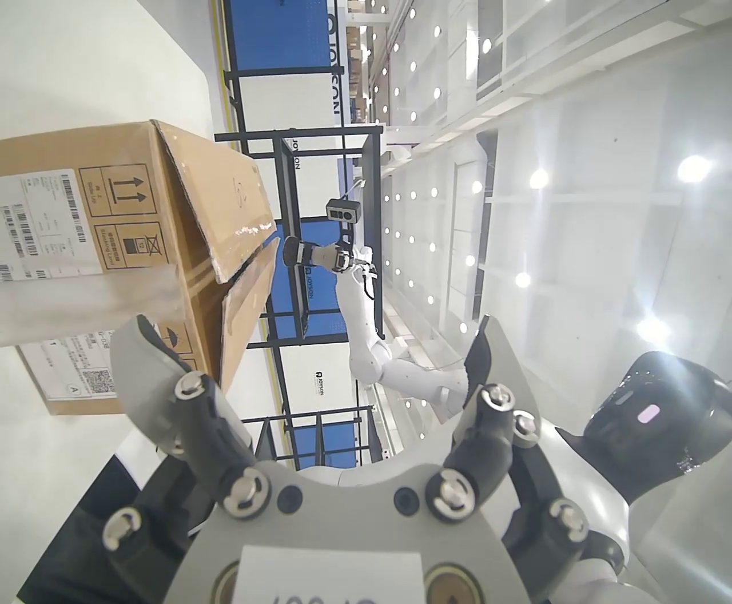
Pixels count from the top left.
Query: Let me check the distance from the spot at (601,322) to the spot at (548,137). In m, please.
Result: 2.87 m
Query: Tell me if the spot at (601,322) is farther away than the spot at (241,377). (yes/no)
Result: yes
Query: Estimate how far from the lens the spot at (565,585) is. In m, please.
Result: 0.31 m
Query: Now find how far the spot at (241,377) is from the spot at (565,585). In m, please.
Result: 2.66 m
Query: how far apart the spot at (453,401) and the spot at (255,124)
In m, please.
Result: 3.12 m
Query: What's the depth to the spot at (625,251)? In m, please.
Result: 3.46 m
